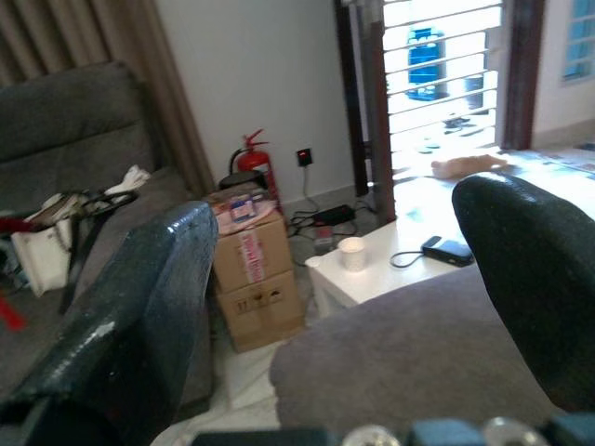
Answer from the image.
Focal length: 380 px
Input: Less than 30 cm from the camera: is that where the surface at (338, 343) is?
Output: No.
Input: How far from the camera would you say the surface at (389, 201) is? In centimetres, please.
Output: 106.8 cm.
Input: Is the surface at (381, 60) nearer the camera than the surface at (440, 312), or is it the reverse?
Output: The surface at (440, 312).
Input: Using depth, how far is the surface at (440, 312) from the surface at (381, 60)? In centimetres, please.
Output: 70.0 cm.
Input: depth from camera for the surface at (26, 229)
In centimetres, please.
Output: 83.9 cm.
